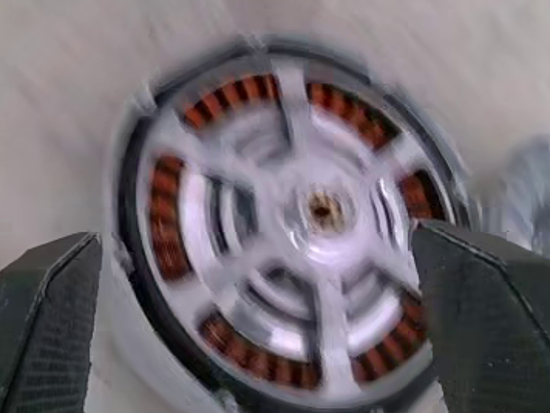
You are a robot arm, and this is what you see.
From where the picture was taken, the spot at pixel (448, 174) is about 0.165 m away.
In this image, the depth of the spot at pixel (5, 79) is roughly 0.143 m.
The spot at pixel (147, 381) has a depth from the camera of 0.130 m.
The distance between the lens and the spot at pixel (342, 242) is 0.151 m.
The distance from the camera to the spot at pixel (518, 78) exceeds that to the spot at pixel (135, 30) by 0.065 m.
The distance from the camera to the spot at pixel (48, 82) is 0.147 m.
